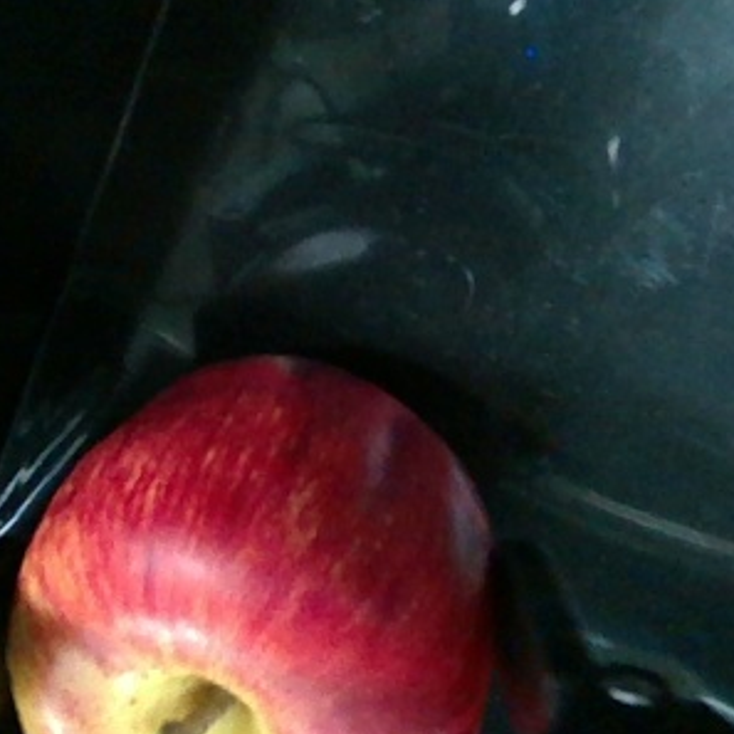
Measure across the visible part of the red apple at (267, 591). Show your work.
True size ~ 6.6 cm
Edge pixels: (16, 591), (485, 591)
Apparent size = 485 - 16 = 469 px
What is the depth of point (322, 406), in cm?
14.1
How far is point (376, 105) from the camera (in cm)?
15.8
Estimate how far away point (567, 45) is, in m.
0.149
